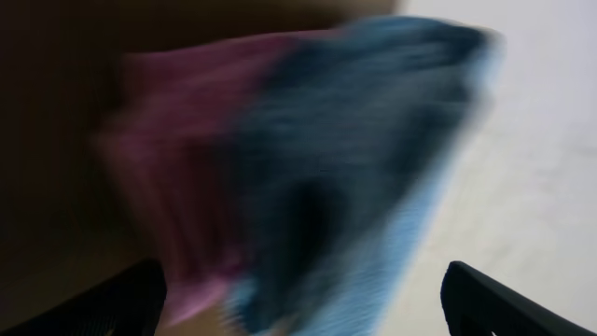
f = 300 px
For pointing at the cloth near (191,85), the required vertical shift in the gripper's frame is up.
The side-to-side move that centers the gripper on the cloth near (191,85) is 1.3 inches left.
